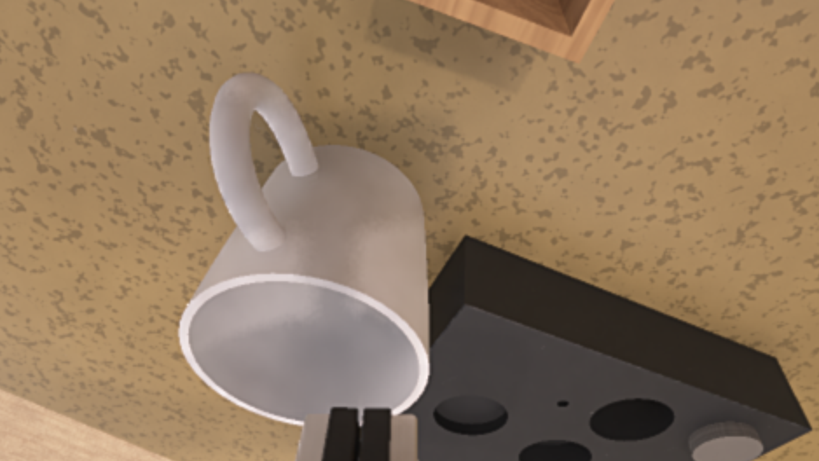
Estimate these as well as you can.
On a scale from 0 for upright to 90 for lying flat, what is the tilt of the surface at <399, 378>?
3 degrees
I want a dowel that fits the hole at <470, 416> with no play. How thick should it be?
3 centimeters
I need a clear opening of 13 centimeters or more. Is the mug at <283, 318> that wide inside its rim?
no
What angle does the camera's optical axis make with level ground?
51 degrees
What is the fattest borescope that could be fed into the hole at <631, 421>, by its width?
4 centimeters
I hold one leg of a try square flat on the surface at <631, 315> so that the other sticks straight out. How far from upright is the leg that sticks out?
90 degrees
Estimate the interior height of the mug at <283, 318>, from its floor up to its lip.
7 centimeters
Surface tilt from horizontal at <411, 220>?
84 degrees
